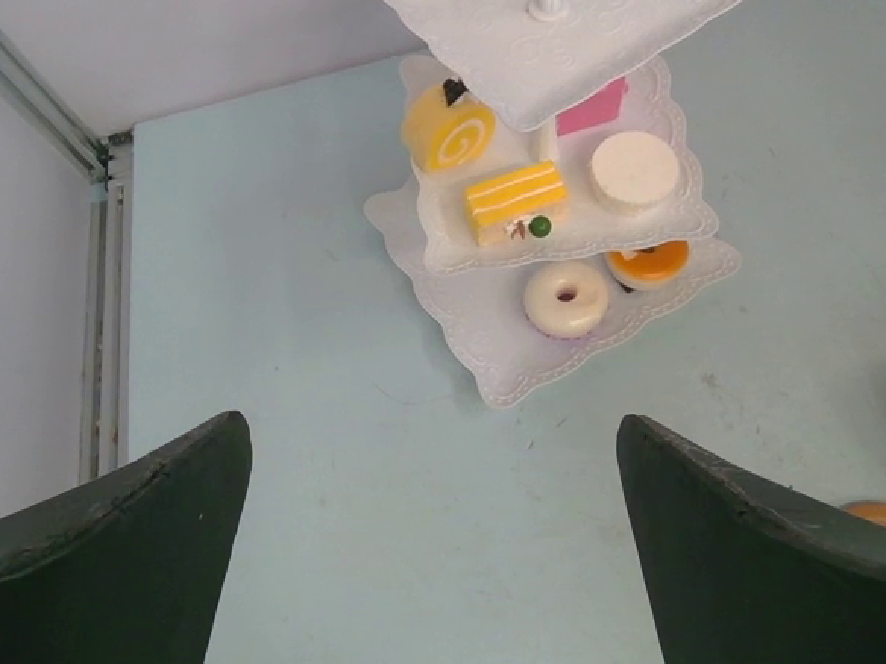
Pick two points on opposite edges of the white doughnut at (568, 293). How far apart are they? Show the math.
Physical size ≈ 6.8 cm
Opposite edges: (524, 300), (609, 300)
Size in the image = 609 - 524 = 85 px
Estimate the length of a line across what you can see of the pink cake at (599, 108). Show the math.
Physical size ≈ 5.4 cm
Opposite edges: (557, 134), (623, 94)
Size in the image = √((623 - 557)² + (134 - 94)²) = 77 px
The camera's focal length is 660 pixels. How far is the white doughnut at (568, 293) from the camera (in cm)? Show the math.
Depth = focal length · physical size / size in the image = 660 · 6.8 / 85 = 52.8 cm
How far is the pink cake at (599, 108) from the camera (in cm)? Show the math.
Depth = focal length · physical size / size in the image = 660 · 5.4 / 77 = 46.3 cm
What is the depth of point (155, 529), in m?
0.099
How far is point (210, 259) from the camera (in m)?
0.640
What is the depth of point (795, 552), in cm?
7.8
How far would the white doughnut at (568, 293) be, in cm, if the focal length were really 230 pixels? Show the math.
Depth = focal length · physical size / size in the image = 230 · 6.8 / 85 = 18.4 cm
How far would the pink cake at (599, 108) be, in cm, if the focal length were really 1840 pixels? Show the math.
Depth = focal length · physical size / size in the image = 1840 · 5.4 / 77 = 129.0 cm
